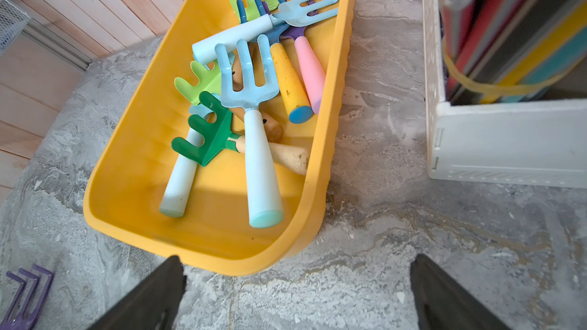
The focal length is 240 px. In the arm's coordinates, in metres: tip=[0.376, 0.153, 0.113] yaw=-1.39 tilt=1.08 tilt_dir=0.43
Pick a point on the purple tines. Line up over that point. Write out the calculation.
Purple tines: pixel (17, 327)
Going straight down, the gripper lands at: (357, 280)
Offset right in the picture ≈ -0.422 m
Offset up in the picture ≈ -0.047 m
Picture right, in the arm's axes = (cos(yaw), sin(yaw)) = (cos(-1.39), sin(-1.39)) = (0.180, -0.984)
Picture up, in the arm's axes = (-sin(yaw), cos(yaw)) = (0.984, 0.180)
Move = offset right × picture right + offset up × picture up = -0.422 × (0.180, -0.984) + (-0.047) × (0.984, 0.180) = (-0.122, 0.407) m
New position = tip + move = (0.376, 0.153) + (-0.122, 0.407) = (0.254, 0.560) m
Length of the move = √((-0.122)² + 0.407²) = 0.425 m
Lined up to begin with (within 0.02 m)? 0.425 ≥ 0.02, so no
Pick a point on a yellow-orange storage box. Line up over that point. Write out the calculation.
Yellow-orange storage box: pixel (127, 130)
Going straight down, the gripper lands at: (357, 280)
Offset right in the picture ≈ -0.225 m
Offset up in the picture ≈ 0.134 m
Picture right, in the arm's axes = (cos(yaw), sin(yaw)) = (cos(-1.39), sin(-1.39)) = (0.180, -0.984)
Picture up, in the arm's axes = (-sin(yaw), cos(yaw)) = (0.984, 0.180)
Move = offset right × picture right + offset up × picture up = -0.225 × (0.180, -0.984) + 0.134 × (0.984, 0.180) = (0.091, 0.246) m
New position = tip + move = (0.376, 0.153) + (0.091, 0.246) = (0.467, 0.399) m
Length of the move = √(0.091² + 0.246²) = 0.262 m
Lined up to begin with (within 0.02 m)? 0.262 ≥ 0.02, so no
